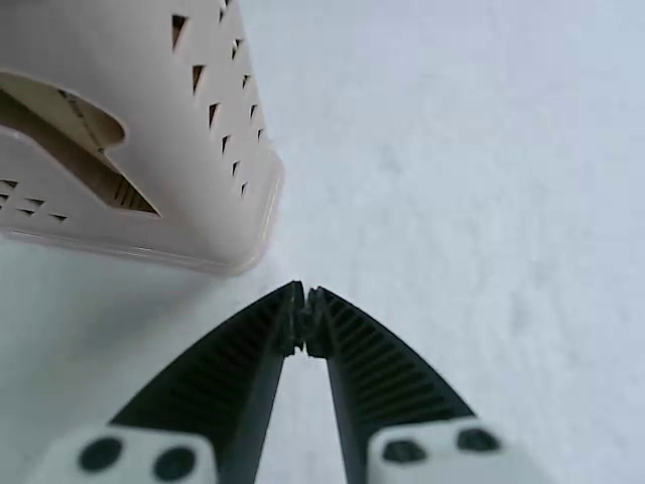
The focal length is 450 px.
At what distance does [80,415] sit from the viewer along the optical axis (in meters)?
0.20

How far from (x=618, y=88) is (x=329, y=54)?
16.8cm

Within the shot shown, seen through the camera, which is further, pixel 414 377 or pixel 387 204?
pixel 387 204

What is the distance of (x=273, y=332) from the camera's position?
114 mm

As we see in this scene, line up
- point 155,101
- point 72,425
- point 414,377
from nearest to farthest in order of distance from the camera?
point 414,377
point 155,101
point 72,425

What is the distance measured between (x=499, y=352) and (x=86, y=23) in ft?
0.62

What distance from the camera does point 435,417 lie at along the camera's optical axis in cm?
8.5

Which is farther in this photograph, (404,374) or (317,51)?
(317,51)

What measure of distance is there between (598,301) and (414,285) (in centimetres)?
8.3

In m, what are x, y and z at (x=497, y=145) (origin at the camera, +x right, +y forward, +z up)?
(0.089, 0.246, 0.052)

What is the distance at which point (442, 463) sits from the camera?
7.3 cm

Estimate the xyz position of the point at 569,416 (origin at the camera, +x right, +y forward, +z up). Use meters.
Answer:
(0.099, 0.190, -0.073)

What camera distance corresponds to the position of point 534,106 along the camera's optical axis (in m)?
0.26

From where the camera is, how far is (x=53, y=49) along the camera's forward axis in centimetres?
9.7

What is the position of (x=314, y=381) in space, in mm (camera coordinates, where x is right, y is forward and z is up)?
(-8, 200, -61)

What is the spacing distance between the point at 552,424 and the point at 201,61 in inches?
7.51

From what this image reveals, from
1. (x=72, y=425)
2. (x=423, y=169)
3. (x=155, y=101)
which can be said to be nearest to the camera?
(x=155, y=101)

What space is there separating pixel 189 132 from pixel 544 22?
24.8cm

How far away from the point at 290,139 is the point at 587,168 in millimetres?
158

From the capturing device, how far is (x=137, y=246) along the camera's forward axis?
0.22 m

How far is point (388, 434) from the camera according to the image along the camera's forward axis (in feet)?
0.26

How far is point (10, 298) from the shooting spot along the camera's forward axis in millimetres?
222

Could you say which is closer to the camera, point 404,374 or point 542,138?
point 404,374
